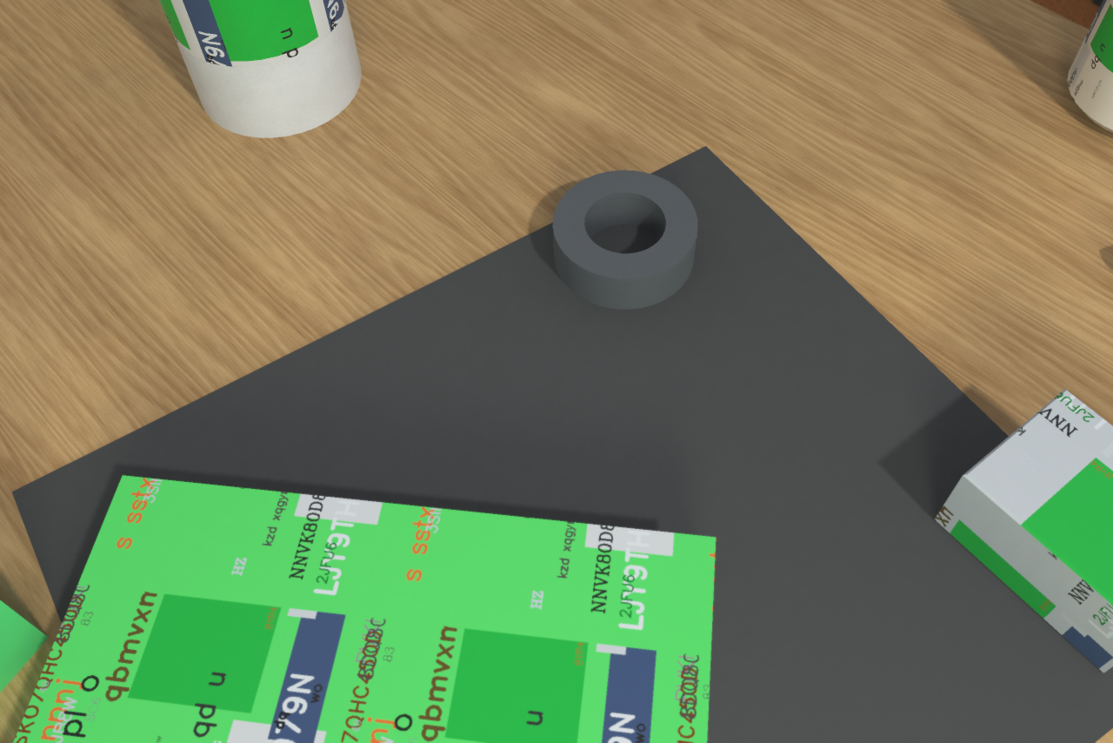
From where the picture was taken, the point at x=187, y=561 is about 31.3 centimetres away.
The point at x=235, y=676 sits 29.3 centimetres from the camera.
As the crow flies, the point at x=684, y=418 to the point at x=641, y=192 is 9.7 centimetres.
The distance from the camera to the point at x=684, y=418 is 37.2 centimetres.
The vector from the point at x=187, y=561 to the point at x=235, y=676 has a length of 4.1 centimetres.
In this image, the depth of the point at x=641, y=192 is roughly 40.9 centimetres.
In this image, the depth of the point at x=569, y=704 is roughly 28.6 centimetres.
